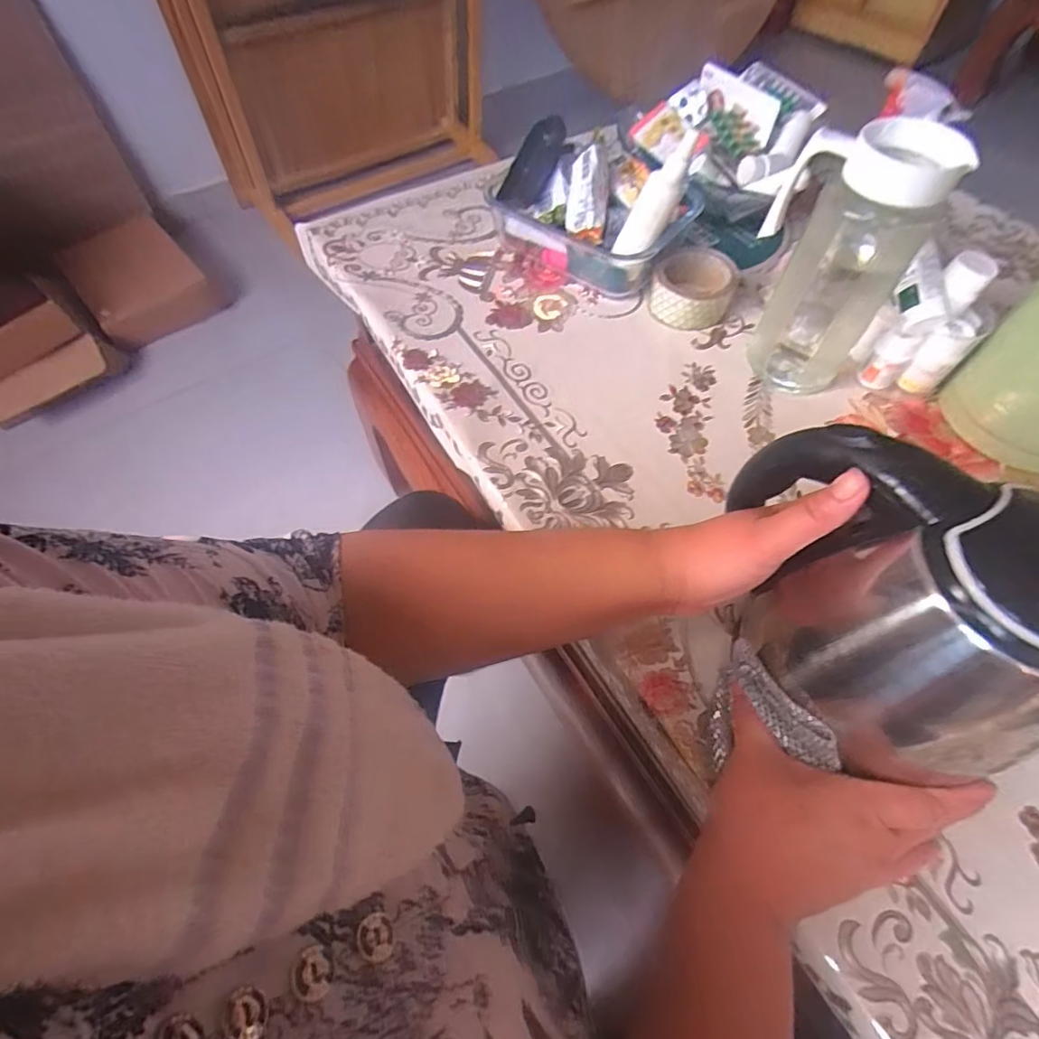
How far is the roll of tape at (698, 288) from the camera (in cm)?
58.0
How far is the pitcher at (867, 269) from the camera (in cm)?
47.0
